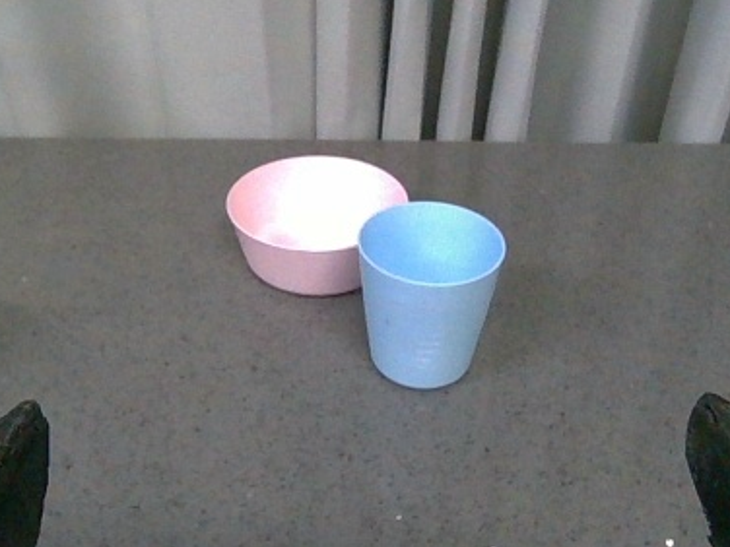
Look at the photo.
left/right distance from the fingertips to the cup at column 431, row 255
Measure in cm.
6.5 right
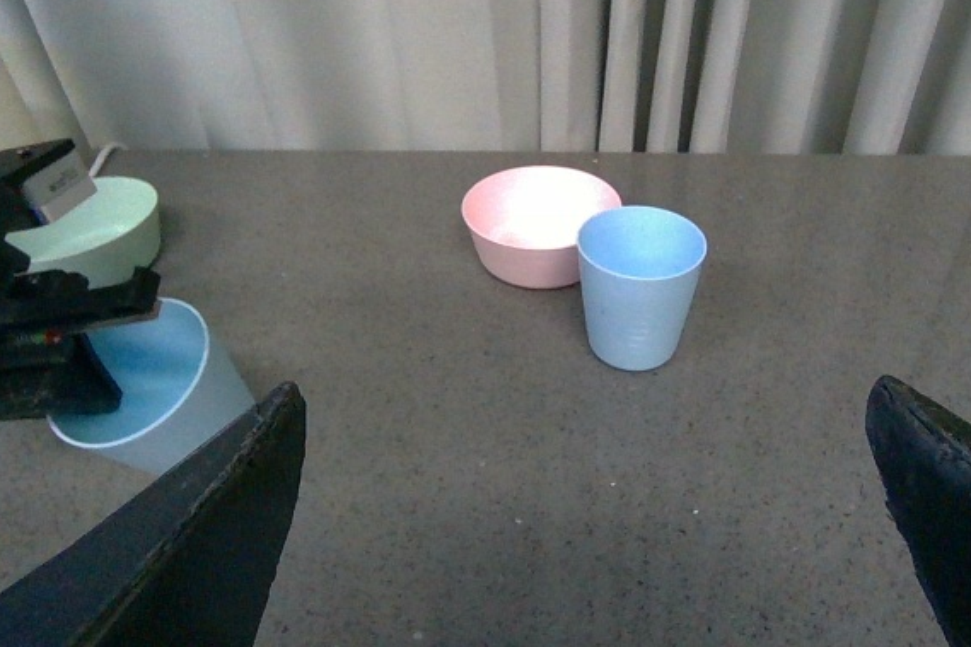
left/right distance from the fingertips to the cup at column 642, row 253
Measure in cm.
6.5 right
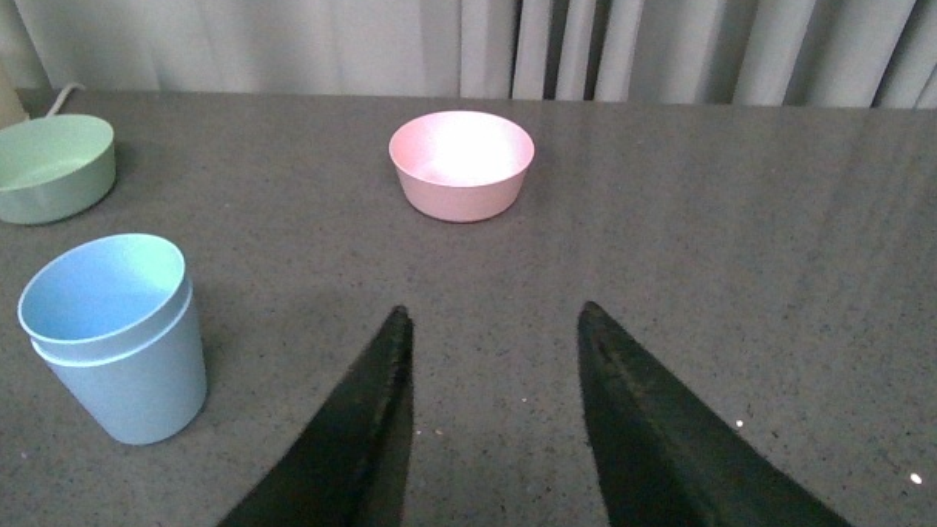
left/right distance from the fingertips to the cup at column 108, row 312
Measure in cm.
19.6 left
